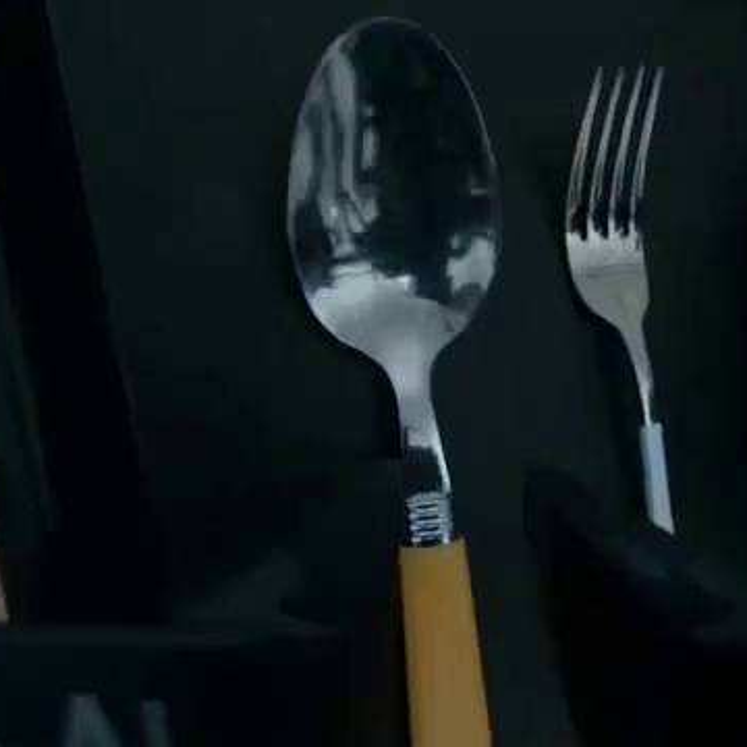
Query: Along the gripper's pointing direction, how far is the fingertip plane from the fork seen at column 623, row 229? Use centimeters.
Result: 6.4
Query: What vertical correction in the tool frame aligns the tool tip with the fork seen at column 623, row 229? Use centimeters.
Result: up: 3.5
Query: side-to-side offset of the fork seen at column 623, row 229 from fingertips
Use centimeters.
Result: right: 4.0
